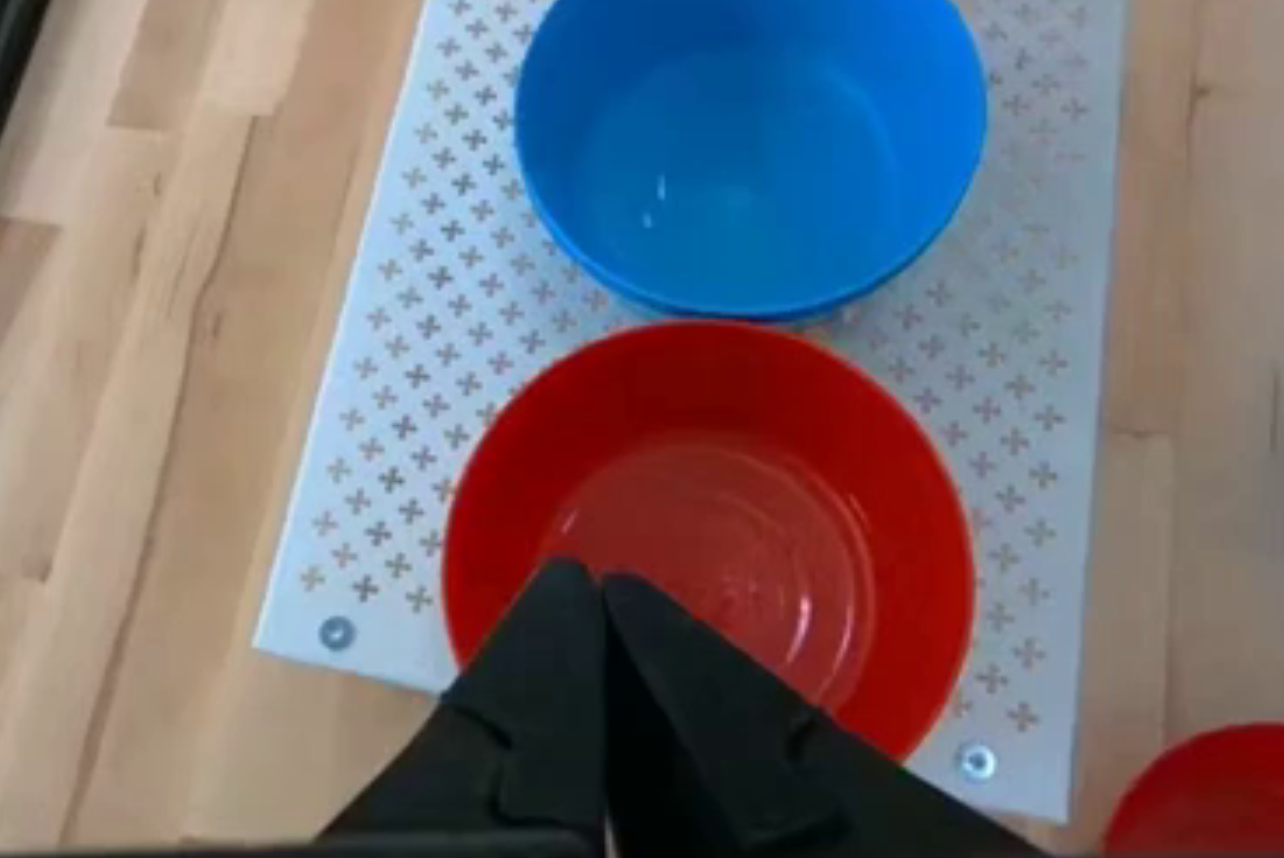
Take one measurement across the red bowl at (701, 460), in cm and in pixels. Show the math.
True size ≈ 11.7 cm
Opposite edges: (471, 465), (970, 572)
Size in the image = sqrt((970 - 471)^2 + (572 - 465)^2) = 510 px
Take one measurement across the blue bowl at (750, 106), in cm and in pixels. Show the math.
True size ≈ 11.9 cm
Opposite edges: (516, 115), (984, 115)
Size in the image = 984 - 516 = 468 px
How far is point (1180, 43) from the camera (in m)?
0.475
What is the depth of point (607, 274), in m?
0.282
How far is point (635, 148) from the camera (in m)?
0.330
